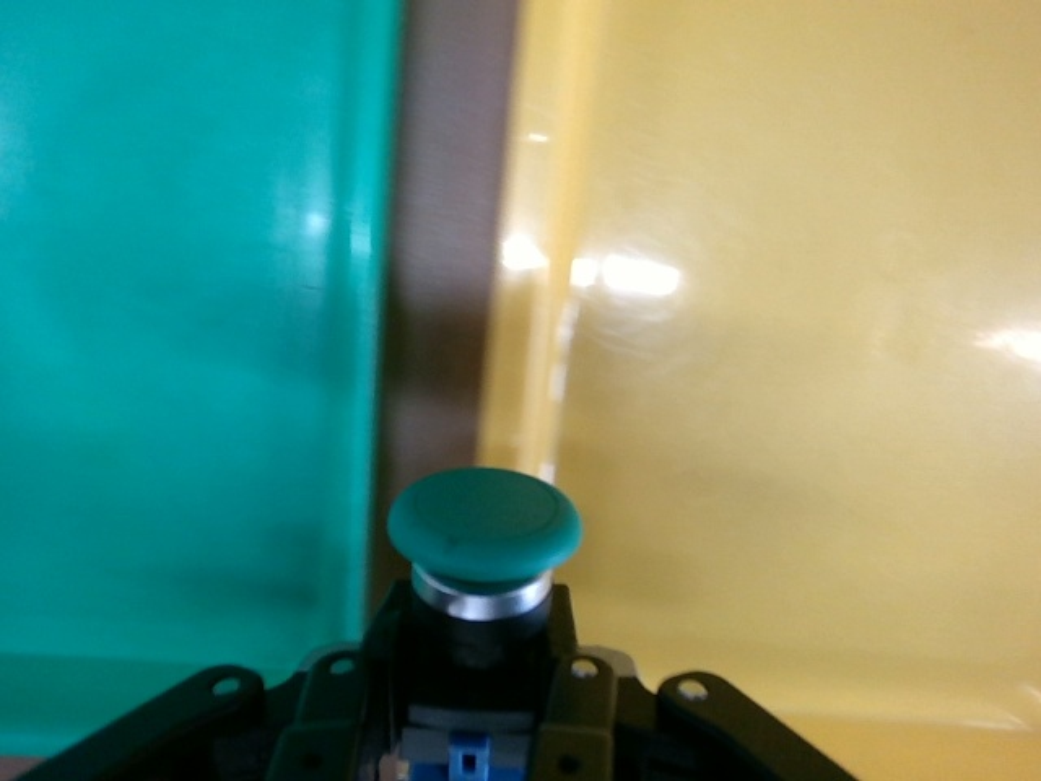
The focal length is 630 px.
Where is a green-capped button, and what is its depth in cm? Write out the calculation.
Location: (479, 524)
Opposite edges: (389, 524), (579, 524)
Size in pixels = 579 − 389 = 190 px
Physical size ≈ 3.9 cm
Distance from the camera = focal length × physical size ÷ size in pixels = 630 × 3.9 ÷ 190 = 12.9 cm
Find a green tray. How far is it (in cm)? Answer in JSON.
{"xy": [197, 147], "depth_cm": 19.7}
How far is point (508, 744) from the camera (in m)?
0.124
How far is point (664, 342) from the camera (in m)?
0.213
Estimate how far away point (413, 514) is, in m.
0.129
